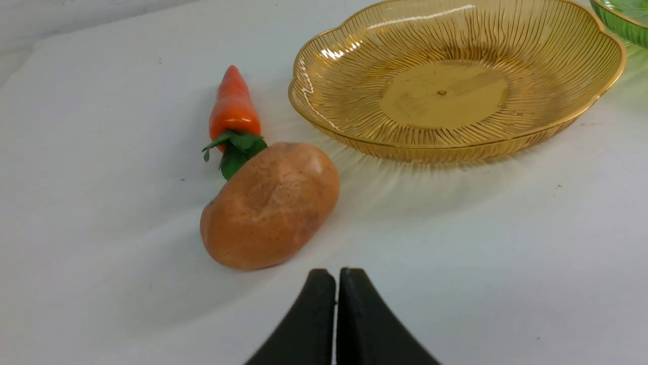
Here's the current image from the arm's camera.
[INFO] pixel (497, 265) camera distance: 26 centimetres
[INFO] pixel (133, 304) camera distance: 29 centimetres
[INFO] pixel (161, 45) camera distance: 60 centimetres
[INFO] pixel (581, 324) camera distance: 22 centimetres
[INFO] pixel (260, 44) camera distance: 54 centimetres
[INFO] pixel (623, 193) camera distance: 28 centimetres
